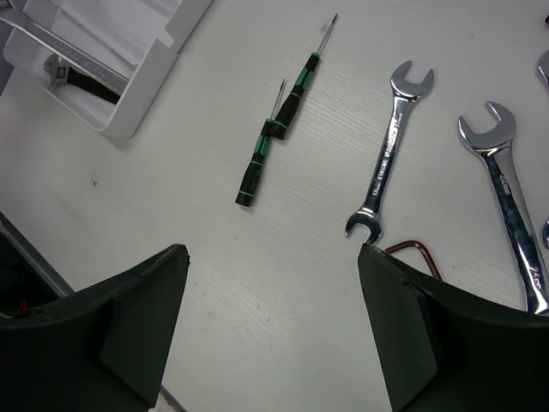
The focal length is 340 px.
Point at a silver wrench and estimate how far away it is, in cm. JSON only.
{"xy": [43, 38], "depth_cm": 43.9}
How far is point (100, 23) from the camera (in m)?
0.486
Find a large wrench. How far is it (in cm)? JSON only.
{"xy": [407, 93], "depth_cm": 31.7}
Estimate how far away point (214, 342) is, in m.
0.367
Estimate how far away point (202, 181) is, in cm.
39.6
